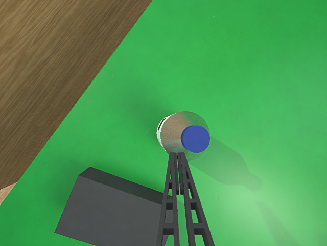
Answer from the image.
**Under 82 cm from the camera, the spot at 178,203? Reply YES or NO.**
YES

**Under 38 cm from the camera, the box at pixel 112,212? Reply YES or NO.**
YES

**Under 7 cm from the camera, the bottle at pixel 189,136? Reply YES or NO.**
NO

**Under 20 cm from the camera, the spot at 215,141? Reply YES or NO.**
NO

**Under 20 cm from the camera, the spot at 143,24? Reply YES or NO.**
NO

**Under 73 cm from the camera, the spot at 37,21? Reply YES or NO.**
YES

